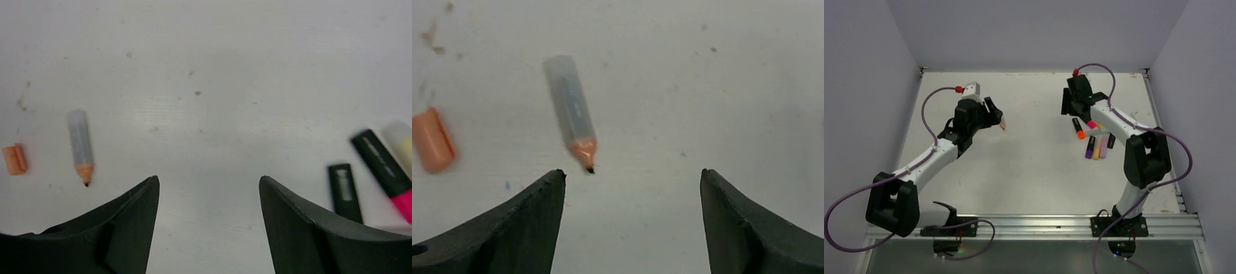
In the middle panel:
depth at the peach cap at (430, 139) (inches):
9.5
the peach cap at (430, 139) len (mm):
42
